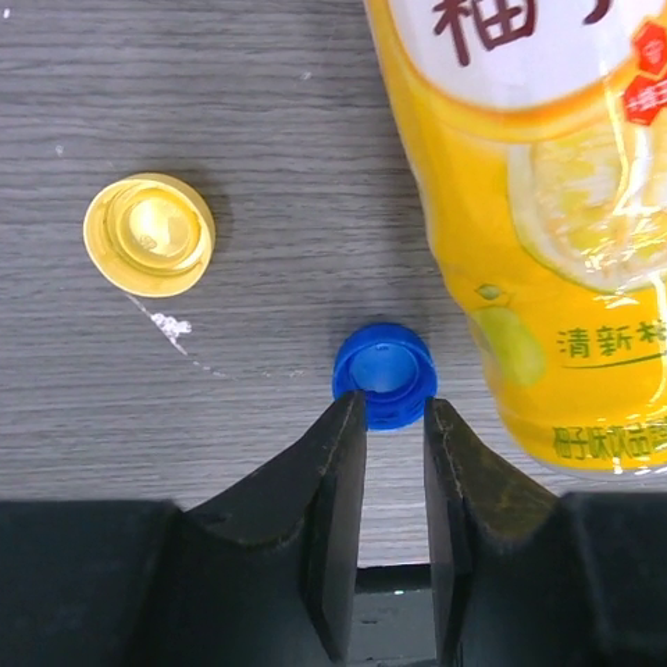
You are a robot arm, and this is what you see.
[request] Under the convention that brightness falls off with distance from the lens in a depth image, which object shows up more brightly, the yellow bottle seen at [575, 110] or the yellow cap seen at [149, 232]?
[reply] The yellow bottle
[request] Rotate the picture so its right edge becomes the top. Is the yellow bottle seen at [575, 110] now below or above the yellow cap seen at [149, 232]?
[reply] Above
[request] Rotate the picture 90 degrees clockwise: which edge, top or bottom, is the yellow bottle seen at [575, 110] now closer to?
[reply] Bottom
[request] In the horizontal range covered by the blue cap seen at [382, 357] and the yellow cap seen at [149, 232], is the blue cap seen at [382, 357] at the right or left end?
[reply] Right
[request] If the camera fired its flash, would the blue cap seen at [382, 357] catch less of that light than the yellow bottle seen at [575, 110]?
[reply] Yes
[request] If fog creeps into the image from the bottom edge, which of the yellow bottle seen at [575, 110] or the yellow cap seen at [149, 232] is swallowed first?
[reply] The yellow cap
